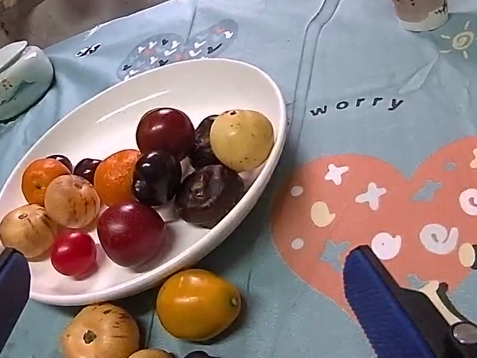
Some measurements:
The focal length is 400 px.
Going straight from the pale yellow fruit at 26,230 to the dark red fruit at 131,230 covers 0.10 m.
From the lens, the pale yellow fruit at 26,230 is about 0.27 m away.
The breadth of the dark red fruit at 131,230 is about 0.04 m.
